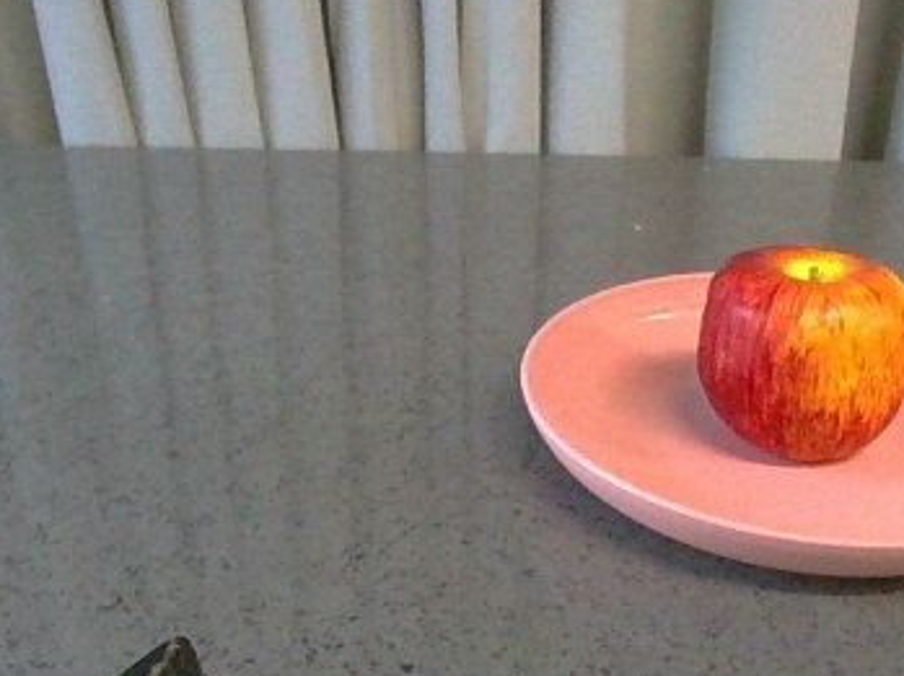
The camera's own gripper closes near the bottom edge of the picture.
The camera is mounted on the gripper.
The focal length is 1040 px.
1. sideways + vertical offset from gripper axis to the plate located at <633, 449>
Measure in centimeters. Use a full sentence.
The gripper should go 2.7 centimeters to the right and 11.3 centimeters down.
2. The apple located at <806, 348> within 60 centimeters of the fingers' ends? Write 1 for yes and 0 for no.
1
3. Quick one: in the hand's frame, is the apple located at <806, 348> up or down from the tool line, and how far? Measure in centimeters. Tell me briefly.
Shift 6.6 centimeters down.
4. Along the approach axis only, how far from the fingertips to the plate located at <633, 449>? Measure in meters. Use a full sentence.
Ignoring sideways offset, the plate located at <633, 449> is ahead of the fingertips along the approach axis by 0.227 meters.
